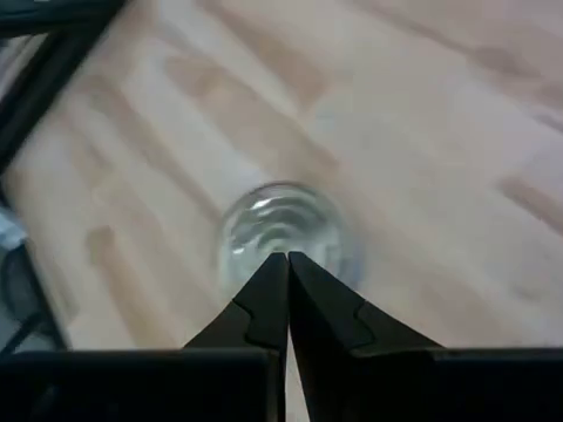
The camera is separated from pixel column 272, row 190 by 10.9 inches.
Depth-wise, of pixel column 70, row 281 and pixel column 373, row 100, the nearer is pixel column 373, row 100.
Of pixel column 435, row 107 and pixel column 93, row 107, the camera is closer to pixel column 435, row 107.
Seen from the camera, of pixel column 453, row 331 and pixel column 380, row 26 the further one is pixel column 380, row 26.
Going straight from pixel column 453, row 331 to pixel column 272, row 190 covers 5.6 inches.
